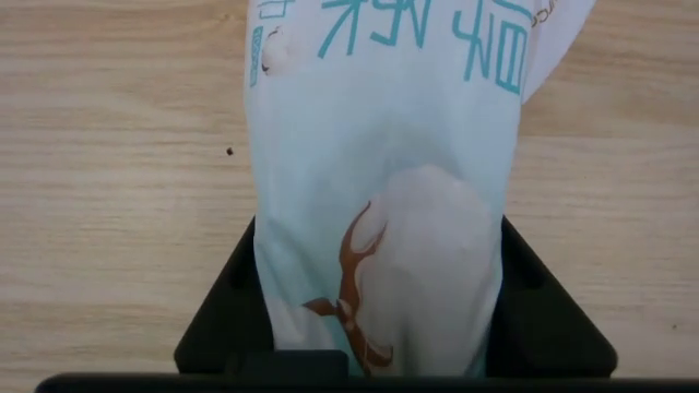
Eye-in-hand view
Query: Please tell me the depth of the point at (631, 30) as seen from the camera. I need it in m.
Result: Around 0.170 metres
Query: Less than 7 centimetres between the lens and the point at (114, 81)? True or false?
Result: False
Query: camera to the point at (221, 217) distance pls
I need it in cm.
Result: Around 15.9 centimetres
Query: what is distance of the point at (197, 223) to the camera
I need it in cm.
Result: Around 15.8 centimetres
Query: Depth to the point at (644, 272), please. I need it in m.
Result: Around 0.150 metres
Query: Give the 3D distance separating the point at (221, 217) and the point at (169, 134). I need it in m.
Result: Around 0.047 metres
